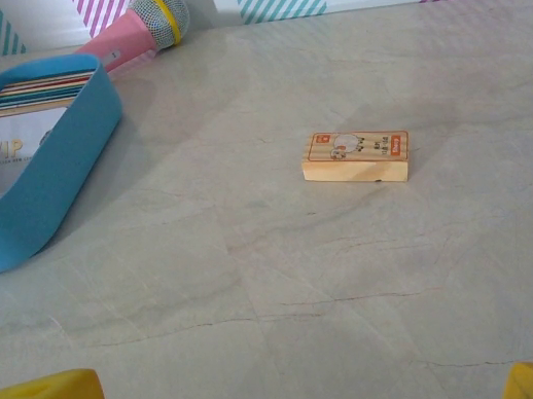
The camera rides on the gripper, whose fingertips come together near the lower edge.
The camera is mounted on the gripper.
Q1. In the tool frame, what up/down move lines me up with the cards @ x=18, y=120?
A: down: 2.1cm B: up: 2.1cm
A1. B

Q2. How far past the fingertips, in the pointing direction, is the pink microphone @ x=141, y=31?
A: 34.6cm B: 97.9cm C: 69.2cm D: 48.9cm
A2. A

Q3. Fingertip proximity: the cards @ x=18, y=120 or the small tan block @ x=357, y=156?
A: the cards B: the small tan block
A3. B

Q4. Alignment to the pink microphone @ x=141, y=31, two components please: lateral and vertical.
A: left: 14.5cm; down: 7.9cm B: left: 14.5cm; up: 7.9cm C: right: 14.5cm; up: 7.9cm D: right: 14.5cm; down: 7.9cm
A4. B

